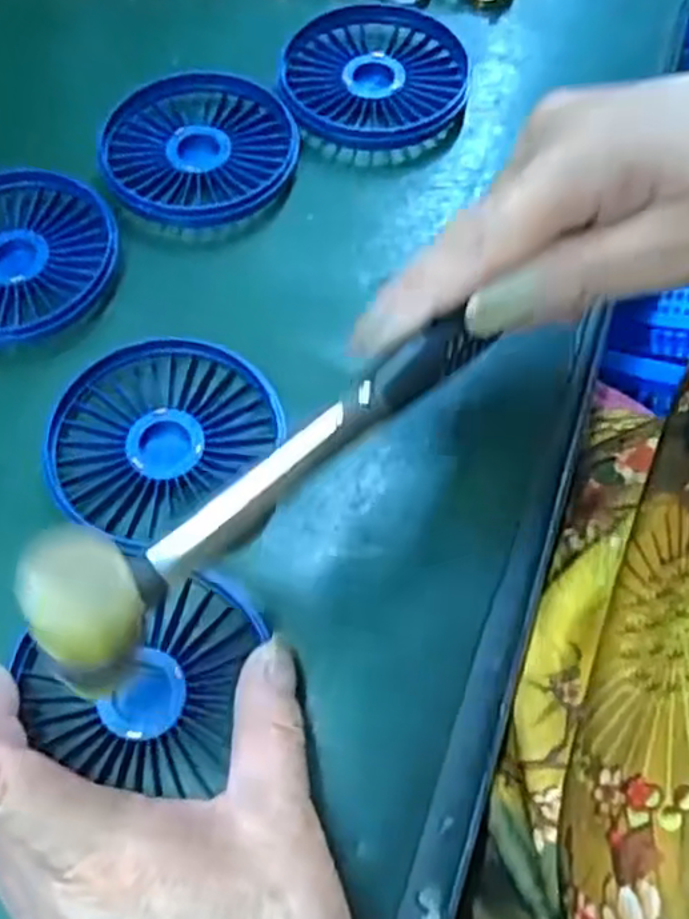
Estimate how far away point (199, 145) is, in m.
0.369
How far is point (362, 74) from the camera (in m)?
0.389
